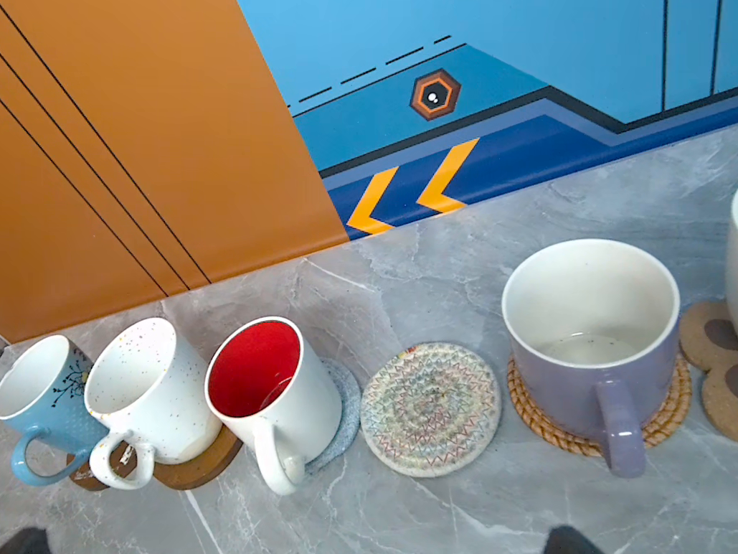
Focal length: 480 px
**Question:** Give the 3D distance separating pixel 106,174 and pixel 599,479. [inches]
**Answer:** 20.9

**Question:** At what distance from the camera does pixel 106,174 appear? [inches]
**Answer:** 20.3

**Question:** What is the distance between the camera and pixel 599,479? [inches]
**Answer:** 12.5

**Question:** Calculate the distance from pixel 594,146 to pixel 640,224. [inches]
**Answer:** 4.4

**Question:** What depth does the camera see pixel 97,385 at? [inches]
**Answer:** 15.1

